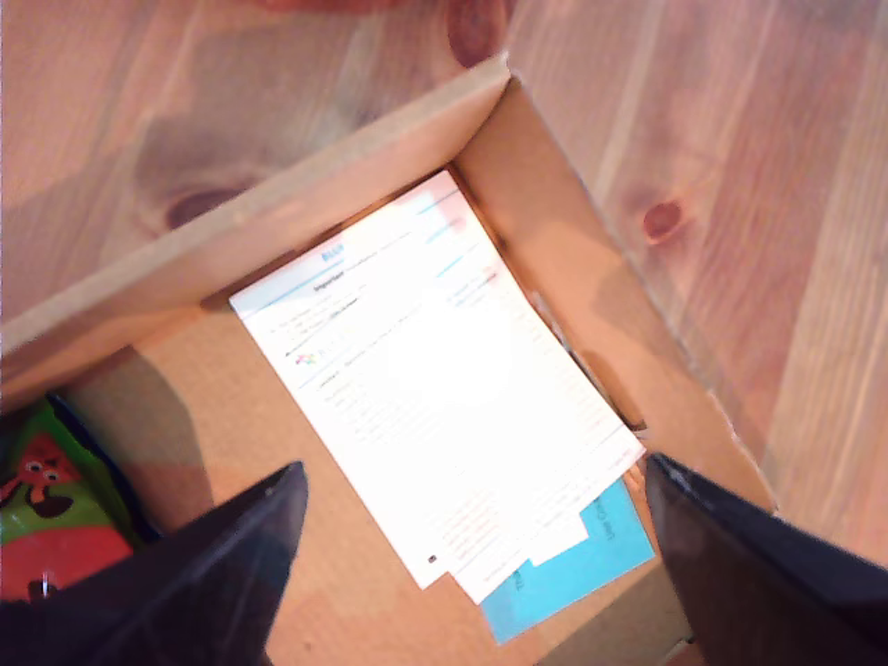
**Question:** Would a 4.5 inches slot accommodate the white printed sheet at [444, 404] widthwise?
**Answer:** yes

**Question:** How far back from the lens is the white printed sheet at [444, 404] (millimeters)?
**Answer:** 194 millimeters

